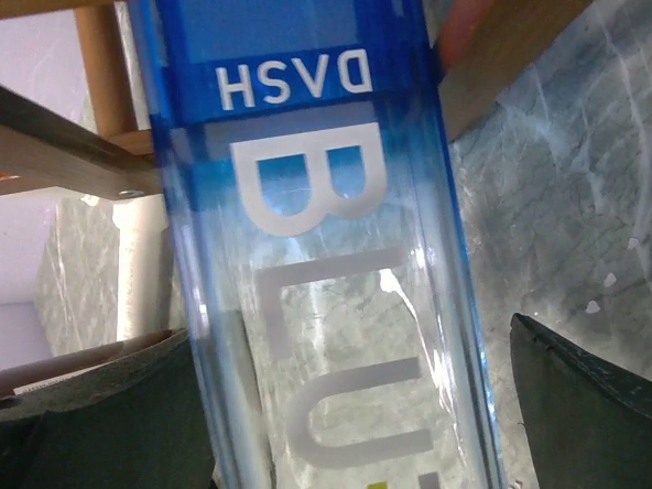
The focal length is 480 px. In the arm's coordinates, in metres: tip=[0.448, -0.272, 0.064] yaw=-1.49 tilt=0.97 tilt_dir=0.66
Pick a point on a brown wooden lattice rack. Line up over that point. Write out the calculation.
Brown wooden lattice rack: pixel (30, 133)
Where the gripper would land: (456, 301)
Gap right in the image: about -0.023 m
Gap up in the image: about 0.050 m
Image right, in the arm's axes = (cos(yaw), sin(yaw)) = (cos(-1.49), sin(-1.49)) = (0.081, -0.997)
Image up, in the arm's axes = (-sin(yaw), cos(yaw)) = (0.997, 0.081)
Move = gap right * image right + gap up * image up = -0.023 * (0.081, -0.997) + 0.050 * (0.997, 0.081) = (0.048, 0.027) m
Target = tip + move = (0.448, -0.272) + (0.048, 0.027) = (0.496, -0.245) m
Length of the move = sqrt(0.048^2 + 0.027^2) = 0.055 m
Lined up already (within 0.02 m)? 0.055 >= 0.02, so no
